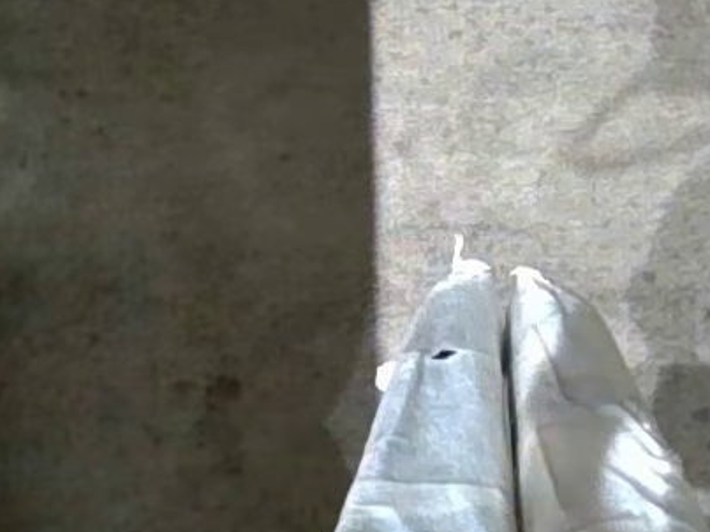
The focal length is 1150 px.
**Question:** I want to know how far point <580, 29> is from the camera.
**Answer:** 0.479 m

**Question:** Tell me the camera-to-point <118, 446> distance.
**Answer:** 0.526 m

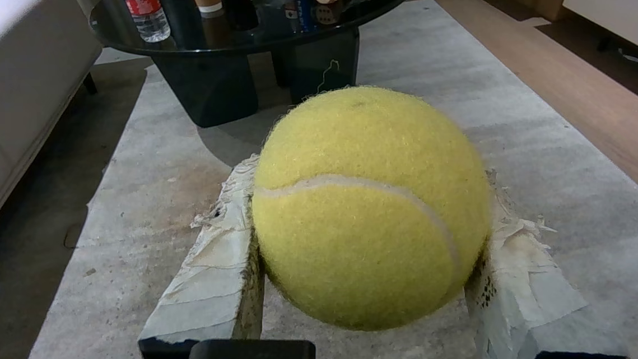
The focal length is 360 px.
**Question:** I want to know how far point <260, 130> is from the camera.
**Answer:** 1.289 m

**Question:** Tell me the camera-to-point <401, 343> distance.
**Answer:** 0.712 m

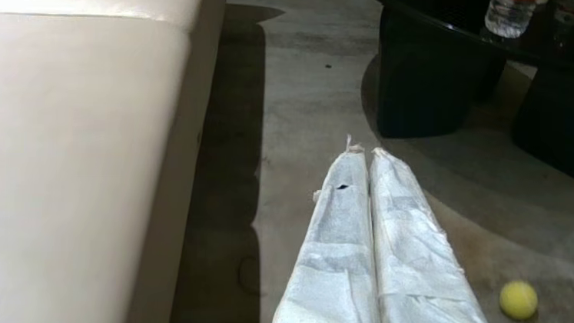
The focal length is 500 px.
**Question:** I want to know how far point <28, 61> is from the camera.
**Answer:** 0.605 m

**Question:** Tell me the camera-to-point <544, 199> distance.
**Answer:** 1.130 m

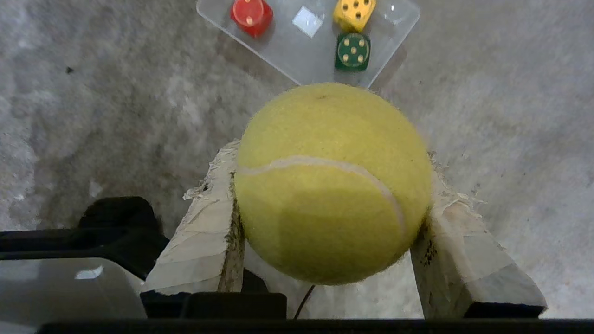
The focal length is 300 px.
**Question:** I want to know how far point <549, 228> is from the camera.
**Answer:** 0.545 m

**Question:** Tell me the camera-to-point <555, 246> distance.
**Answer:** 0.554 m

